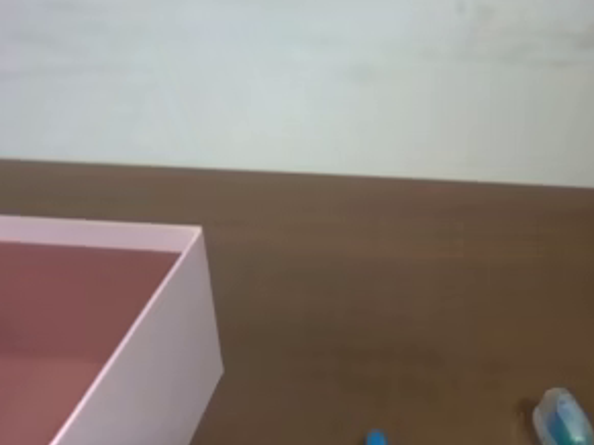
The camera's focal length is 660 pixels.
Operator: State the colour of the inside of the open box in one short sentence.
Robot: The inside of the box is a dusky pinkish red.
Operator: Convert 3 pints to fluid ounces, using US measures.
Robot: 48 US fluid ounces
Operator: How much greater is the camera distance to the spot at (143, 158) than to the spot at (290, 292)? Use a full sentence.
Robot: The front-to-back separation from the spot at (290, 292) back to the spot at (143, 158) is 22 cm.
Operator: Going by depth from the camera, is the spot at (188, 407) the nearer one relative to the plain off-white wall at (370, 13)?
Robot: yes
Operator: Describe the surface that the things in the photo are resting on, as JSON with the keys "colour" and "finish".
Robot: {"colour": "dark brown", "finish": "mostly plain, like wood"}
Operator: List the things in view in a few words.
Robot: Open box, small blue object, clear-and-blue object, tabletop, wall
Operator: How much distance separates the camera from the spot at (460, 250)? Use a full sentence.
Robot: From where the picture was taken, the spot at (460, 250) is about 50 cm away.
Operator: When you look at this picture and think about how far things are from the camera, which would you say is nearer, the spot at (1, 205) or the spot at (590, 278)? Use a full sentence.
Robot: Looking at the spot at (1, 205) and the spot at (590, 278), what sits nearer the lens is the spot at (590, 278).
